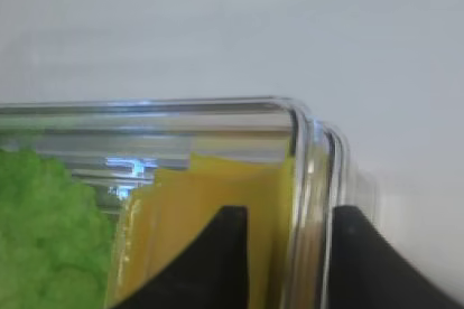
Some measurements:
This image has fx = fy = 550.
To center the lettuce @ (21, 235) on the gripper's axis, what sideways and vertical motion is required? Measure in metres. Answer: Left: 0.103 m, then down: 0.047 m
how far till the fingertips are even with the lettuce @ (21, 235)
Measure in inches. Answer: About 3.2 in
